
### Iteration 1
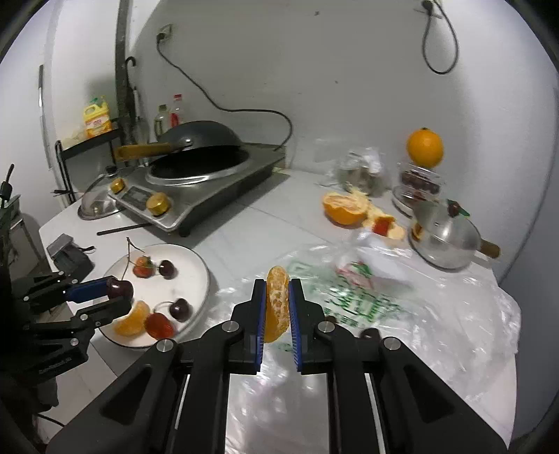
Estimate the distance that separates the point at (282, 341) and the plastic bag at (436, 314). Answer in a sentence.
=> The Euclidean distance from the point at (282, 341) to the plastic bag at (436, 314) measures 0.227 m.

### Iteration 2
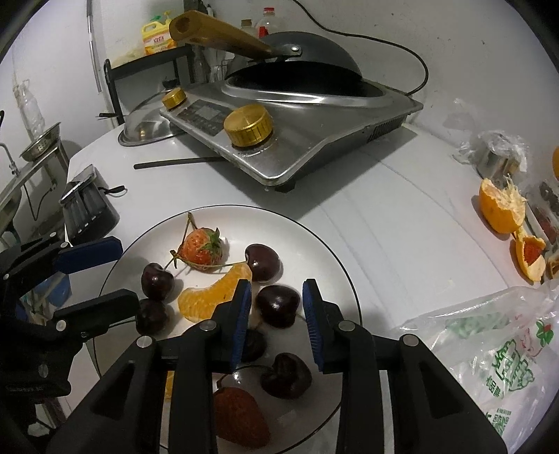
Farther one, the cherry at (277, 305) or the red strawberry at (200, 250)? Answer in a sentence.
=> Of the cherry at (277, 305) and the red strawberry at (200, 250), the one with the larger depth is the red strawberry.
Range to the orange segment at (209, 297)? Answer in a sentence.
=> From the look of it, the orange segment at (209, 297) is 0.127 m from the camera.
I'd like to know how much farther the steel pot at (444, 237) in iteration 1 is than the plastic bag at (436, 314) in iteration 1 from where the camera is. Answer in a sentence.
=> Relative to the plastic bag at (436, 314) in iteration 1, the steel pot at (444, 237) in iteration 1 is further back by 0.061 m.
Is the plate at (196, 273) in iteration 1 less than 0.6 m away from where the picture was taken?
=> yes
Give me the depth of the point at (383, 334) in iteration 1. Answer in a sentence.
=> The point at (383, 334) in iteration 1 has a depth from the camera of 0.226 m.
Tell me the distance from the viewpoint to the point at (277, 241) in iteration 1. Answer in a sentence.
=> The depth of the point at (277, 241) in iteration 1 is 0.386 m.
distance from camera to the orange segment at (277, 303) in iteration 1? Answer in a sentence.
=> Relative to the camera, the orange segment at (277, 303) in iteration 1 sits at a depth of 0.113 m.
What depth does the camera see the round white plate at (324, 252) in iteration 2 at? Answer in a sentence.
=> The round white plate at (324, 252) in iteration 2 is at a depth of 0.143 m.
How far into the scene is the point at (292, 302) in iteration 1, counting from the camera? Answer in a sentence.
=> The range from the camera to the point at (292, 302) in iteration 1 is 0.099 m.
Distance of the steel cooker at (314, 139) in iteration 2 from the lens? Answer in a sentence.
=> Along the camera's viewing axis, the steel cooker at (314, 139) in iteration 2 is 0.161 m out.
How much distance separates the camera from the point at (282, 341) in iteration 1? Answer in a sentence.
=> The point at (282, 341) in iteration 1 is at a depth of 0.226 m.
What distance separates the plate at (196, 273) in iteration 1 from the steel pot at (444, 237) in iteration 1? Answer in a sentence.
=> The vector from the plate at (196, 273) in iteration 1 to the steel pot at (444, 237) in iteration 1 has a length of 0.411 m.
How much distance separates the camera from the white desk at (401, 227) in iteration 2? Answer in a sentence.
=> In camera coordinates, the white desk at (401, 227) in iteration 2 has a depth of 0.201 m.
